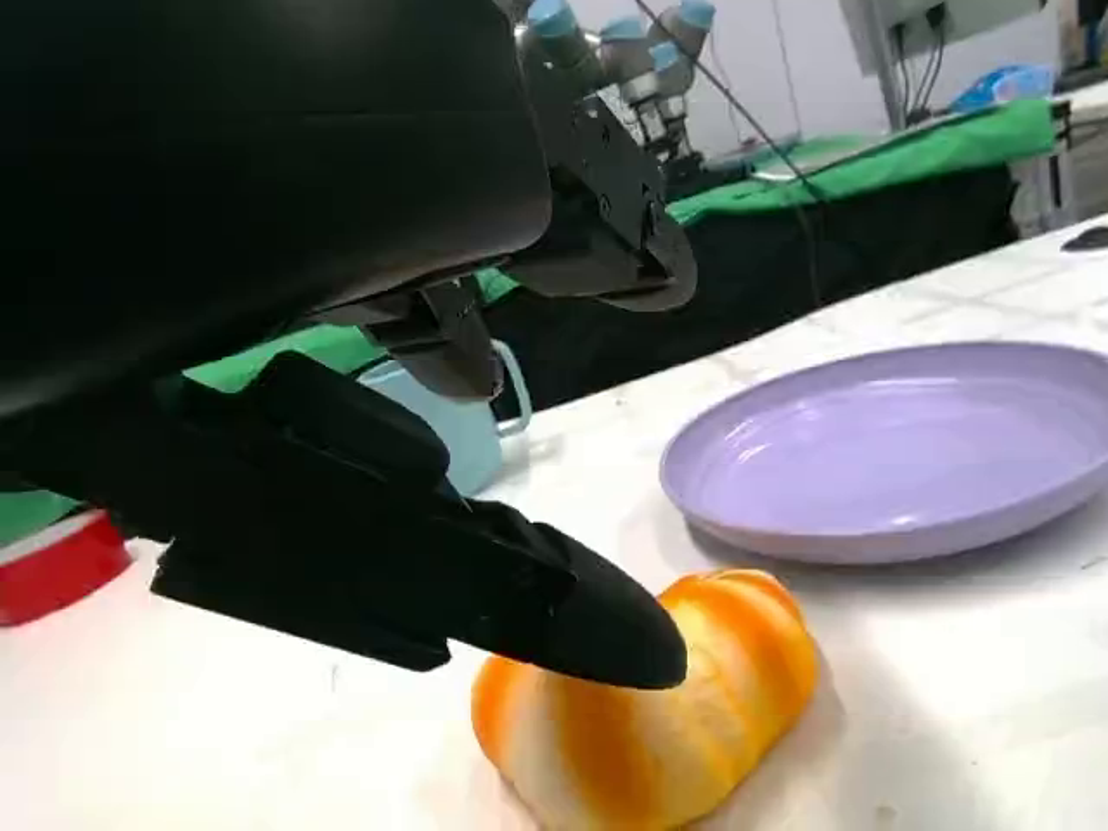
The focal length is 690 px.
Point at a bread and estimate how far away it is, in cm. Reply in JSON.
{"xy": [658, 721], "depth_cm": 16.7}
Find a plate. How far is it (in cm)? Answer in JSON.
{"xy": [899, 452], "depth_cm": 32.9}
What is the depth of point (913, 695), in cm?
19.5
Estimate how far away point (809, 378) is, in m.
0.401
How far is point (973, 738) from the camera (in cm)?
17.5
